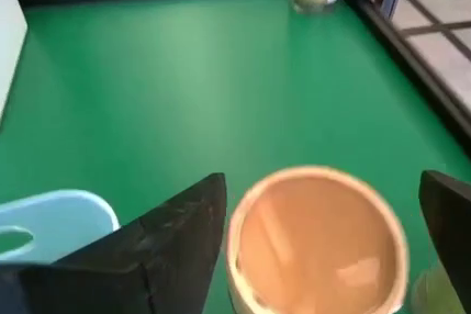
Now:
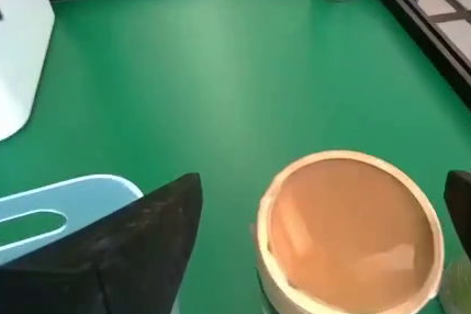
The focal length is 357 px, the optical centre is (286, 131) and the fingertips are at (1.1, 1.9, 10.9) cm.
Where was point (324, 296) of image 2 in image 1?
[292, 312]
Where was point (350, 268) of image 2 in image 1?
[318, 283]
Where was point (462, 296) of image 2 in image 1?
[430, 306]
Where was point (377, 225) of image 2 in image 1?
[344, 241]
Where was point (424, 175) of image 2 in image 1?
[396, 187]
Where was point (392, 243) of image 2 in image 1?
[359, 257]
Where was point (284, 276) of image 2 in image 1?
[253, 293]
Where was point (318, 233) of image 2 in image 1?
[287, 249]
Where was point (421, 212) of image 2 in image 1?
[386, 227]
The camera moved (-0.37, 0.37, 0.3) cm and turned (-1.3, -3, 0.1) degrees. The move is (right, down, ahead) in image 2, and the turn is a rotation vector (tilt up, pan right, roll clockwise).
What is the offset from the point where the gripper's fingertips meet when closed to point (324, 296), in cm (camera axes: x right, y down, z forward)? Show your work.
In image 1: (292, 312)
Lens distortion: small
With the camera's turn undone = (292, 312) rotated by (1.3, 3, -0.1) degrees = (311, 302)
Shift in x = 311 - 324 = -13 px
Pixels from centre = 311 - 286 = 25 px
Depth = (focal length * move right - pixels from centre * move ahead) / shift = (357 * (-0.37) - 25 * 0.3) / (-13) = (-132.09 - 7.5) / (-13) = -139.59 / (-13) = 10.7 cm
Right of the camera = (x - centre x) * depth / focal length = (324 - 286) * 10.7 / 357 = 1.1 cm
Down from the camera = (y - centre y) * depth / focal length = (296 - 131) * 10.7 / 357 = 4.9 cm
From the fingertips = (right, down, depth) - fingertips = (1.1, 4.9, 10.7) - (1.1, 1.9, 10.9) = (0.0, 3.0, -0.2) cm
Between the fingers? no
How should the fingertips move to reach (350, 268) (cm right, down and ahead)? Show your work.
In image 1: (318, 283)
Lens distortion: small
With the camera's turn undone = (318, 283) rotated by (1.3, 3, -0.1) degrees = (337, 274)
Shift in x = 337 - 350 = -13 px
Pixels from centre = 337 - 286 = 51 px
Depth = (focal length * move right - pixels from centre * move ahead) / shift = (357 * (-0.37) - 51 * 0.3) / (-13) = (-132.09 - 15.3) / (-13) = -147.39 / (-13) = 11.3 cm
Right of the camera = (x - centre x) * depth / focal length = (350 - 286) * 11.3 / 357 = 2.0 cm
Down from the camera = (y - centre y) * depth / focal length = (268 - 131) * 11.3 / 357 = 4.3 cm
From the fingertips = (right, down, depth) - fingertips = (2.0, 4.3, 11.3) - (1.1, 1.9, 10.9) = (0.9, 2.4, 0.4) cm
Between the fingers? no
